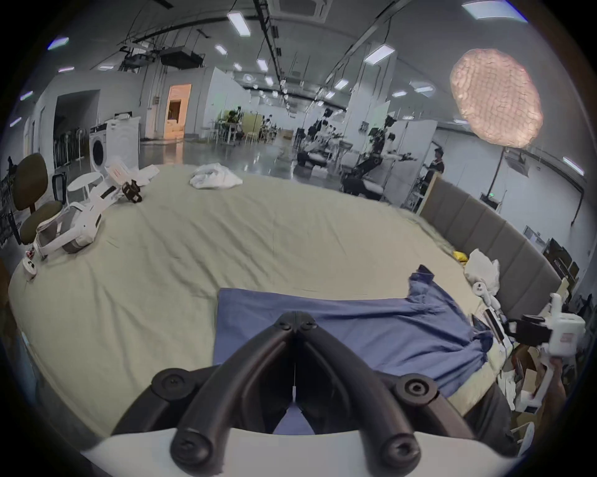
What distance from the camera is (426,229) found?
0.893 m

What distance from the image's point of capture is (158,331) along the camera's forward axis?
0.187 meters

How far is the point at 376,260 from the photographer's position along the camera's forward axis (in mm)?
505

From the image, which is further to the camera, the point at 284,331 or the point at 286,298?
the point at 286,298

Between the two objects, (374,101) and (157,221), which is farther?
(374,101)

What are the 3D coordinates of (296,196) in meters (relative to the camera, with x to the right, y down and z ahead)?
(-0.009, -0.197, 0.788)

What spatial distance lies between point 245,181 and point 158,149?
16.209 feet

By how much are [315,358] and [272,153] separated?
529.7 centimetres

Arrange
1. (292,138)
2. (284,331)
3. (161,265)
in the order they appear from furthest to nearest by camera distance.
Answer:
(292,138) > (161,265) > (284,331)

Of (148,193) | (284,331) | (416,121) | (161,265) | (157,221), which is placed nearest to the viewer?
(284,331)

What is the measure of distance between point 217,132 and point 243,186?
5930 mm

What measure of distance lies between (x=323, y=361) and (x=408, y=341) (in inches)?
13.62

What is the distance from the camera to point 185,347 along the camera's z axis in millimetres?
189

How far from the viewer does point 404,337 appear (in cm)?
28.9

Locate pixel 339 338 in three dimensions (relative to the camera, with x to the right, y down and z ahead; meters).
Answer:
(0.071, 0.172, 0.271)

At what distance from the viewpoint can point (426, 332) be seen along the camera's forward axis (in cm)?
30.6

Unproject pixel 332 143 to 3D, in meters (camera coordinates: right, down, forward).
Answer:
(0.796, -2.257, 3.722)

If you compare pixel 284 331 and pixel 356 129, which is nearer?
pixel 284 331

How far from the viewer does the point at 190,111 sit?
446.1 centimetres

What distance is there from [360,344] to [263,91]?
7739 mm

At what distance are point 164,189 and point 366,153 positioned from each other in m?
2.760

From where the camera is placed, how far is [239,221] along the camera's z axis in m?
0.499

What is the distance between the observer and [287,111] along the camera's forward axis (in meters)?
5.643
